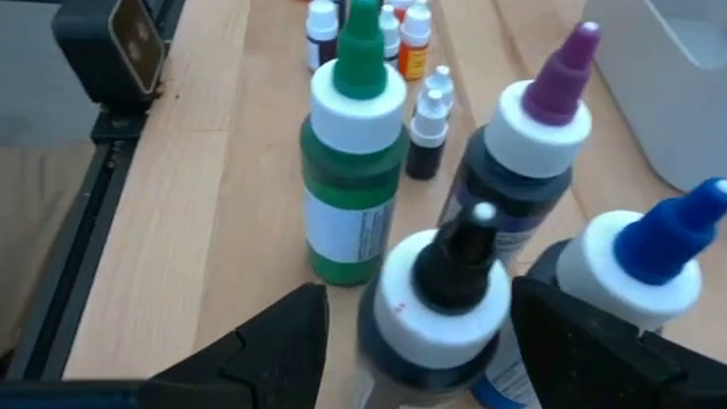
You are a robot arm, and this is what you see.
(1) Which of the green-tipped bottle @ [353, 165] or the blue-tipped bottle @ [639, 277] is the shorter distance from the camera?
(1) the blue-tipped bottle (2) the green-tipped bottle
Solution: 1
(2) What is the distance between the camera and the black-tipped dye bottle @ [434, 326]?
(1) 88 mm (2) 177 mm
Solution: 1
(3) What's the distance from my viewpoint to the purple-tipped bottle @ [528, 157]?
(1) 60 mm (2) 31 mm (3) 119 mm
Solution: 3
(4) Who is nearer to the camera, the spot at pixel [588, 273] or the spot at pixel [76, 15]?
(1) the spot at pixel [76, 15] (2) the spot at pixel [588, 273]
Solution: 2
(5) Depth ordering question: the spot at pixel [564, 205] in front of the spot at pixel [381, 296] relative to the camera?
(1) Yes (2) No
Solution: 2
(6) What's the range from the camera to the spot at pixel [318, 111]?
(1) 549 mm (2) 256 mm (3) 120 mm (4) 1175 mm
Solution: 3
